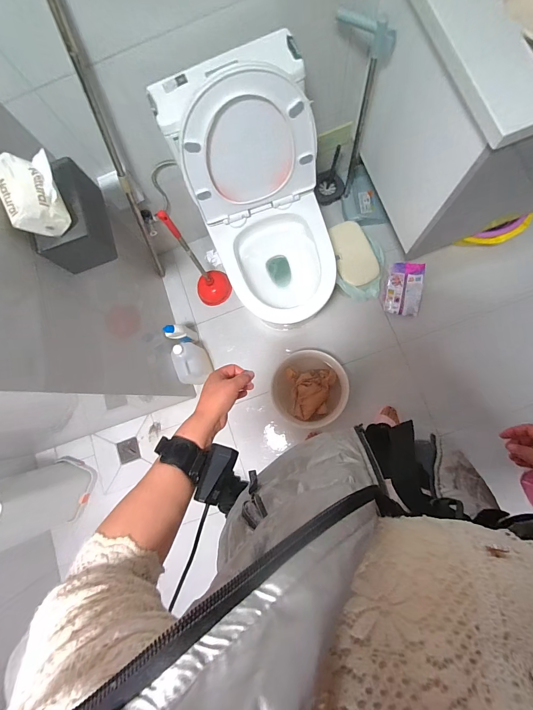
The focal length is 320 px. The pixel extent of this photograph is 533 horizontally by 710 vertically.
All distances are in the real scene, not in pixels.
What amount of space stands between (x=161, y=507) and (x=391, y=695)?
275mm

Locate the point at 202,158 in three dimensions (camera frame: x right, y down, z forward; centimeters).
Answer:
(-16.8, -51.6, 83.0)

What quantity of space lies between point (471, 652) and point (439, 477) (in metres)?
0.290

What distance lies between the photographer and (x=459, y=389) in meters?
1.268

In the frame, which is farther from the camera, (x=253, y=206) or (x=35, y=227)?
(x=253, y=206)

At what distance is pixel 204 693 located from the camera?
4.13 inches

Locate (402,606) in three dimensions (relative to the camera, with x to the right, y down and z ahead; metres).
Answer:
(0.071, 0.131, 0.165)

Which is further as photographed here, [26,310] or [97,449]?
[97,449]

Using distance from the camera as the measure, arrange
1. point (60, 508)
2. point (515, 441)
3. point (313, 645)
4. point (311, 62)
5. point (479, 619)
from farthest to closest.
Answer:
1. point (60, 508)
2. point (311, 62)
3. point (515, 441)
4. point (479, 619)
5. point (313, 645)

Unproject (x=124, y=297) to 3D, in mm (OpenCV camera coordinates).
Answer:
(-625, -254, 1396)

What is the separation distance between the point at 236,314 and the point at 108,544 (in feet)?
4.005

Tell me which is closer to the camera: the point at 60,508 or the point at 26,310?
the point at 26,310

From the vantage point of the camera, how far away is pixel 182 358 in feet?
4.015

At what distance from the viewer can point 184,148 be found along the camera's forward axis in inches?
31.20

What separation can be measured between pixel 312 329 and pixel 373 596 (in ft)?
4.292

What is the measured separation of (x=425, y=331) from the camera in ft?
4.381

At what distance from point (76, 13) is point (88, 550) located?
3.703 feet

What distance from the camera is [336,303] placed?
1.420 m

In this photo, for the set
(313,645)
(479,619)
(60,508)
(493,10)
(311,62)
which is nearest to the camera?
(313,645)

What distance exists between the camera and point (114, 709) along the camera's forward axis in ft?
0.344

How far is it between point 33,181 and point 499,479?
1.608 m

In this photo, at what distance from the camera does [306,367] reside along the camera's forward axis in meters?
1.303

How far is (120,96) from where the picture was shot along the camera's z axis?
90.6 centimetres
